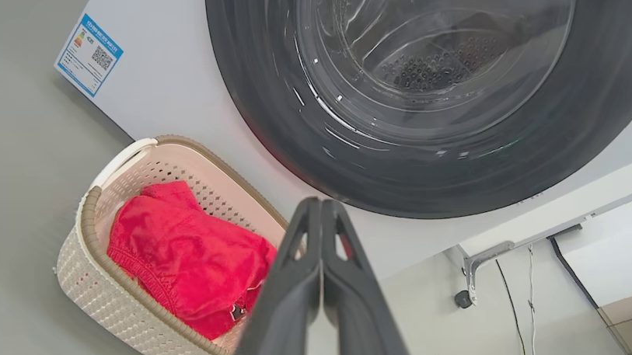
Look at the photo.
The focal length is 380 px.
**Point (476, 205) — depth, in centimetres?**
about 45 centimetres

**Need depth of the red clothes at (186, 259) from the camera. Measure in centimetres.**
about 47 centimetres

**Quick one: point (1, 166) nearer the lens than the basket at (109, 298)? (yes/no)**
no

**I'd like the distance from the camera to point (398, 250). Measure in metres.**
about 0.58 metres

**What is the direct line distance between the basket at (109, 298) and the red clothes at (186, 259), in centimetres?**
about 11 centimetres

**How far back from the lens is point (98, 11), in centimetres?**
about 48 centimetres

